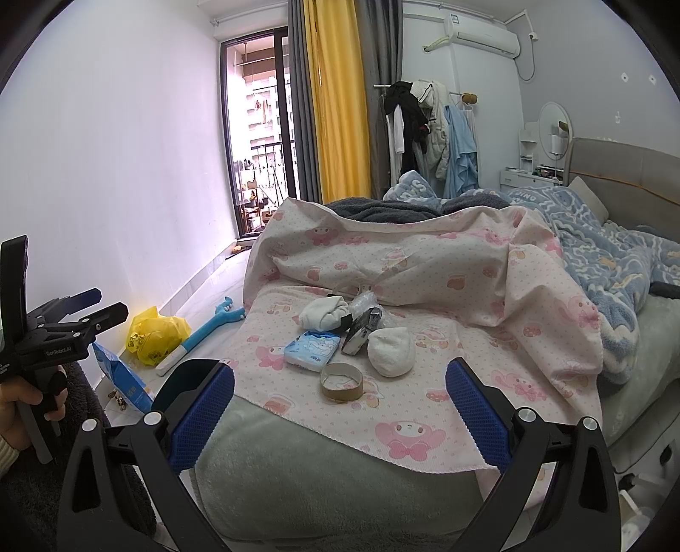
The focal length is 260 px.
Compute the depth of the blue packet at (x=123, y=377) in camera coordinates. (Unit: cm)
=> It's 59.4 centimetres away.
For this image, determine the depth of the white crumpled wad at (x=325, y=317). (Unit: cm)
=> Its depth is about 37.1 centimetres.
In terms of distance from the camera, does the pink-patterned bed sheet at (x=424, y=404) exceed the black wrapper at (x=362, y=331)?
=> No.
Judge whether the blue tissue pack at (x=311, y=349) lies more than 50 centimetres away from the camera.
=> No.
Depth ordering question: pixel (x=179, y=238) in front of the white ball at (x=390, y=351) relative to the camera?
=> No.
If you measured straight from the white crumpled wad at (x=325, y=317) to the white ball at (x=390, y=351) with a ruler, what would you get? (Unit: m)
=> About 0.113 metres.
